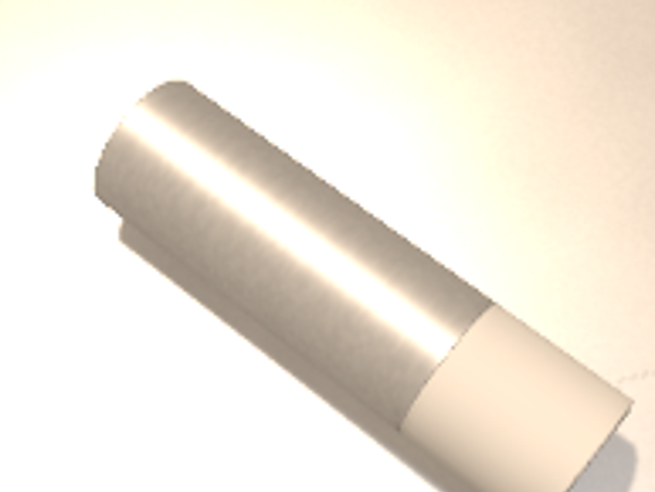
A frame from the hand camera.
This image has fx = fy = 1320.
how far between the spot at x=59, y=246 and the spot at x=419, y=106
[centimetres] 5 centimeters.
Does the battery seen at x=361, y=303 fall at a range of less than 7 centimeters from the camera? Write 1 for yes and 0 for no. 0
What distance separates the spot at x=307, y=134 from the camera, in centimetres? 17 centimeters.
please estimate depth for the spot at x=59, y=246
[centimetres] 17 centimeters.
The spot at x=161, y=150 — depth, in centimetres? 15 centimeters.
